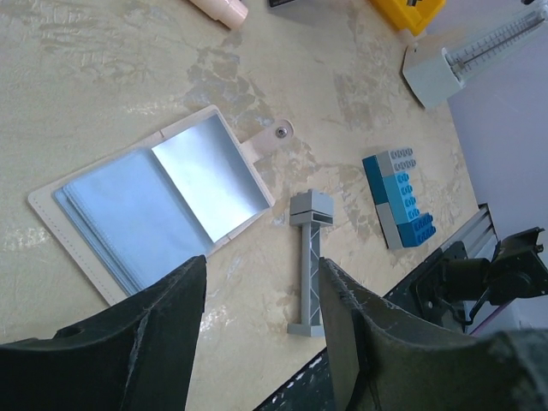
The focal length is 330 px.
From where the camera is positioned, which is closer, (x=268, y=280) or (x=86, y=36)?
(x=86, y=36)

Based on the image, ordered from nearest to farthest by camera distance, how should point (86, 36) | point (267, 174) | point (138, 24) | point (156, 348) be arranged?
point (156, 348) < point (86, 36) < point (138, 24) < point (267, 174)

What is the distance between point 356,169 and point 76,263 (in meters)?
0.334

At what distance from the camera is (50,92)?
0.722 feet

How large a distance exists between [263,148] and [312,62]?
17.2cm

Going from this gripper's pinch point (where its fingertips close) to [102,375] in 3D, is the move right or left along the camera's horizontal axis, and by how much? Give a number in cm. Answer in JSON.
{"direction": "left", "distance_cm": 2.3}

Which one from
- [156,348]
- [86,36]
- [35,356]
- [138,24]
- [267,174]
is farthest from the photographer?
[267,174]

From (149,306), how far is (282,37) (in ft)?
1.232

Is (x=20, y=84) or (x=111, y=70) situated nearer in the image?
(x=20, y=84)

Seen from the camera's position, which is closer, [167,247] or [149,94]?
[167,247]

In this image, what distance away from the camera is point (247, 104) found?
1.089ft

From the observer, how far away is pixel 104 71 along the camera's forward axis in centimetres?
24.6

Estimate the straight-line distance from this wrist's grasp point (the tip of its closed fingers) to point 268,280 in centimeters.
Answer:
16.9

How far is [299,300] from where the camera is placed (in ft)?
1.088

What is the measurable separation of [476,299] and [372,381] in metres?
0.496

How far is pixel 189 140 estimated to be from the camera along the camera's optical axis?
0.254 m

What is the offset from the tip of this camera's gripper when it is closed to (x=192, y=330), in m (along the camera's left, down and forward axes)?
(0.024, 0.020, -0.027)

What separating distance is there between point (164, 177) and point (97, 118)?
0.062 meters

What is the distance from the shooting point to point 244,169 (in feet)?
0.891

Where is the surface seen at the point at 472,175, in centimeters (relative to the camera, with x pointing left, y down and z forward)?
(-42.2, -7.3, 72.5)

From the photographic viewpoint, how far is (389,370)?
58mm

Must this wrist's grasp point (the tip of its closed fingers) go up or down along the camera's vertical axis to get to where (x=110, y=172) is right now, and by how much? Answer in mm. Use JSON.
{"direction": "up", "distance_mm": 49}

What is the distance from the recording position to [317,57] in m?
0.423

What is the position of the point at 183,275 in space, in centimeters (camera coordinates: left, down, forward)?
(3.3, 2.3, 11.5)

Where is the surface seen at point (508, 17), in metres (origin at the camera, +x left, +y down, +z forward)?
(-0.338, -0.282, 0.488)

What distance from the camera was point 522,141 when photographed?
646mm

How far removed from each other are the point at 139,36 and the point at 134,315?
26.2 centimetres
